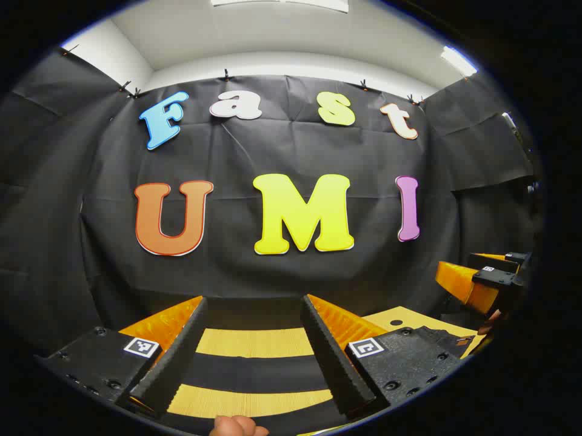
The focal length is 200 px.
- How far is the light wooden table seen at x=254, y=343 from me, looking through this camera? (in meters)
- roughly 0.477 meters
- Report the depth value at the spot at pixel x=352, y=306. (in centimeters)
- roughly 61.7 centimeters
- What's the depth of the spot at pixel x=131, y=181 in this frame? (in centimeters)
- roughly 54.6 centimeters
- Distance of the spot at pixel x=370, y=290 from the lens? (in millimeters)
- roughly 631 millimeters
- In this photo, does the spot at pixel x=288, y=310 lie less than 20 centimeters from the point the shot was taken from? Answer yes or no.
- no
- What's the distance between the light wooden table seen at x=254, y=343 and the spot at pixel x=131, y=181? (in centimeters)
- roughly 79.7 centimeters
